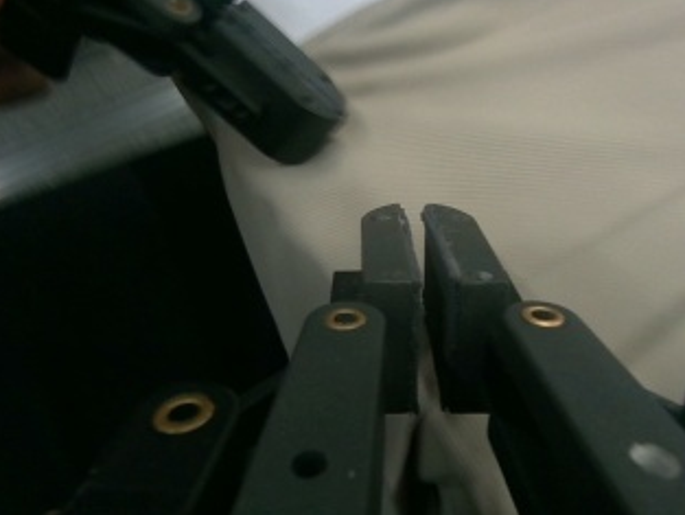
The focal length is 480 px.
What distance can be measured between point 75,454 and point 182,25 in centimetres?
21.4

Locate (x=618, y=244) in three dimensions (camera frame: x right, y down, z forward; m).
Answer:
(0.088, -0.004, 0.145)

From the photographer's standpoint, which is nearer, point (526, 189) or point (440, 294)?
point (440, 294)

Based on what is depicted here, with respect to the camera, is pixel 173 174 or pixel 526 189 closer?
pixel 526 189

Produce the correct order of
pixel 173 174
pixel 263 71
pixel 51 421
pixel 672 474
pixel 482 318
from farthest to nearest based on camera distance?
pixel 173 174
pixel 51 421
pixel 263 71
pixel 482 318
pixel 672 474

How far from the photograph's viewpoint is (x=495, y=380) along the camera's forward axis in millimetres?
73

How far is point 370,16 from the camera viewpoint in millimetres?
181

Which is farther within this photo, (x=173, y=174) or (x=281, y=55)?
(x=173, y=174)

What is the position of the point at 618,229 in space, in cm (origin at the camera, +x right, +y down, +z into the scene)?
(9.0, -0.9, 14.8)

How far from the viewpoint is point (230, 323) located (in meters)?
0.278

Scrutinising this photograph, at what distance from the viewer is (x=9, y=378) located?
0.800ft

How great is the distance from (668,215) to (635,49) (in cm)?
7.7

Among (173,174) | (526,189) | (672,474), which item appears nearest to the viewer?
(672,474)

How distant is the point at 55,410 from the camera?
24.4 centimetres

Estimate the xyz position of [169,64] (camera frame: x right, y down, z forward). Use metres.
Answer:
(-0.047, -0.052, 0.133)

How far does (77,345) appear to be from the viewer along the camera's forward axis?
256 millimetres

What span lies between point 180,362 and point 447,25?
212mm

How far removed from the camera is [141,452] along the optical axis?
5.6 cm

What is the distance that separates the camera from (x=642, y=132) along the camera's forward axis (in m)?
0.166

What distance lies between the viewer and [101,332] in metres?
0.261

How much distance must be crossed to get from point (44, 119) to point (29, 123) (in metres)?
0.033

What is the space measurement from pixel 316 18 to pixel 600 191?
134 millimetres
